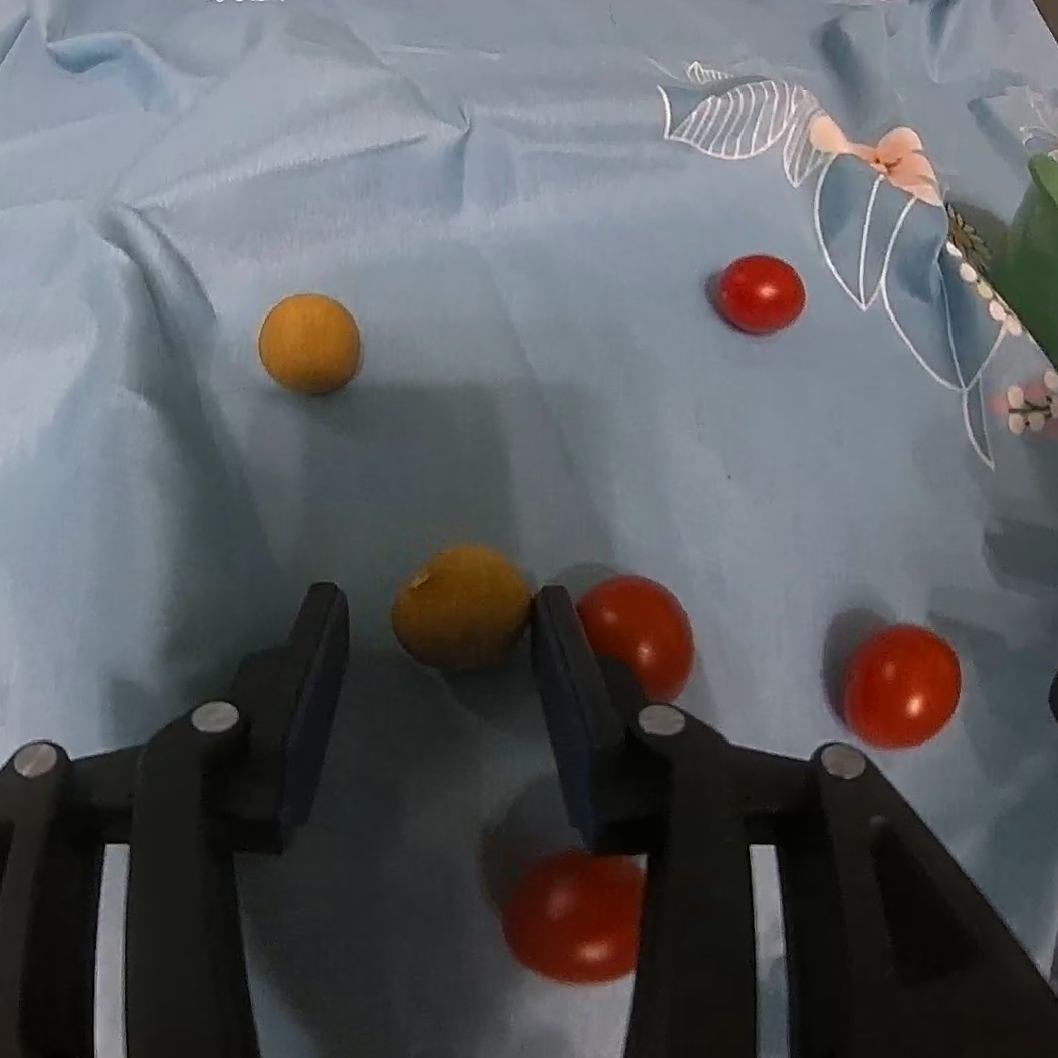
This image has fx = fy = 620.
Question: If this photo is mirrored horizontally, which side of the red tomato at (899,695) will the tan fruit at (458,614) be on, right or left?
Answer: Right

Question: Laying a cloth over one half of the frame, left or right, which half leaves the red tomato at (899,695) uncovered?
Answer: Left

